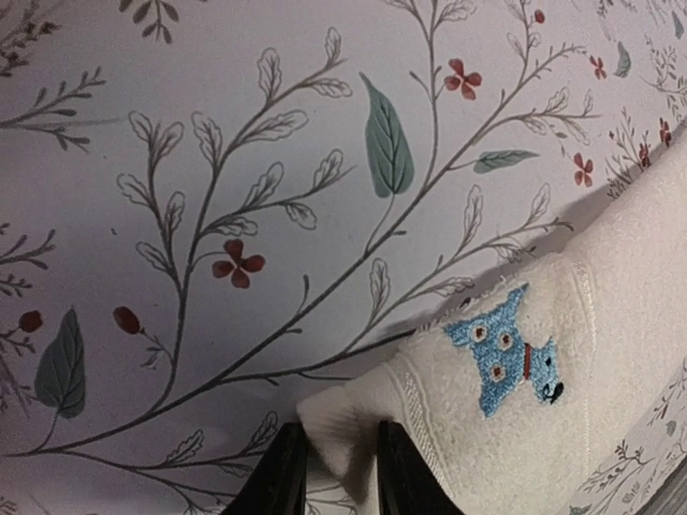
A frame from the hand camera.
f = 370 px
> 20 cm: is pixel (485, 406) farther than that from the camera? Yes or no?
no
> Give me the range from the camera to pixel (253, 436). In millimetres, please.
about 92 mm
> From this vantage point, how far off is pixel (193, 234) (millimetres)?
about 85 mm
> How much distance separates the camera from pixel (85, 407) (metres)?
about 0.079 m
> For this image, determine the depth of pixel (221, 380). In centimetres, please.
about 8.9 cm
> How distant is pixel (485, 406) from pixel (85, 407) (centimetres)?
about 12.1 cm
